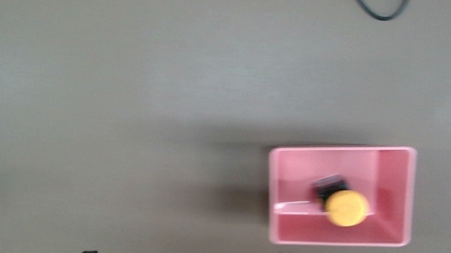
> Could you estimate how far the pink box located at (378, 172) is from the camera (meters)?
Roughly 0.381 meters
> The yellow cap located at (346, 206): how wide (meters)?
Roughly 0.040 meters
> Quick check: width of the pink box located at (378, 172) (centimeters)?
Roughly 15.3 centimeters
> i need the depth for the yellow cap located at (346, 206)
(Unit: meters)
Roughly 0.312 meters
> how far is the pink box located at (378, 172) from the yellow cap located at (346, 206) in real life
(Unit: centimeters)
Roughly 10.3 centimeters
